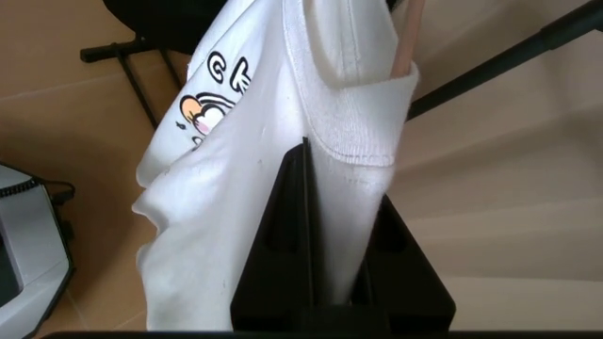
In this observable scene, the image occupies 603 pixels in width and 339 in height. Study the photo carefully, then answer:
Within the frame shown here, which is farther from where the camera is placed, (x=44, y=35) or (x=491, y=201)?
(x=44, y=35)

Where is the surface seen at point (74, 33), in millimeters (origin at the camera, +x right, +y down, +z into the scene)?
(-848, -520, 1130)

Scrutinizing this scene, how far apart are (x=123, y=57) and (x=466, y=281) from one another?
1.401 m

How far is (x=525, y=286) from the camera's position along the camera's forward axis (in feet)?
2.018

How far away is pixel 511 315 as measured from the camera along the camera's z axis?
0.667 metres

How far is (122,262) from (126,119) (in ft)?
1.738

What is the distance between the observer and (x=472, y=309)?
75.0 cm

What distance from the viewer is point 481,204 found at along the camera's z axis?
63.3 centimetres

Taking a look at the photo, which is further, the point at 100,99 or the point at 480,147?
the point at 100,99

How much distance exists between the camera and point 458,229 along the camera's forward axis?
27.65 inches

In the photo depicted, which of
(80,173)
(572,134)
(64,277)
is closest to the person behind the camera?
(572,134)

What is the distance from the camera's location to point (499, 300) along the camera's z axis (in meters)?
0.676

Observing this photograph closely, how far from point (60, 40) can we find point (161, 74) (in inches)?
13.90

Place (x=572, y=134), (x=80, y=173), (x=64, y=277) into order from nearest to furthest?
(x=572, y=134) < (x=64, y=277) < (x=80, y=173)

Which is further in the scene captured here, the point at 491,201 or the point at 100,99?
the point at 100,99

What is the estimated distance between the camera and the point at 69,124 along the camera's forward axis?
1043mm

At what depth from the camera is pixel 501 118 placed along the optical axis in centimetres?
54.7

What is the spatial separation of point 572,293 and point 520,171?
24.4cm

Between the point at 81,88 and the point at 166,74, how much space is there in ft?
1.031

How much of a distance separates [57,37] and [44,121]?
337 millimetres

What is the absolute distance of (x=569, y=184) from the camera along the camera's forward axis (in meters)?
0.492

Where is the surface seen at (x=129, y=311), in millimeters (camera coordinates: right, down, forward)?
(-548, 460, 971)

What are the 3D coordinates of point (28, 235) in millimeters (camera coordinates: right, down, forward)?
(-640, 157, 707)
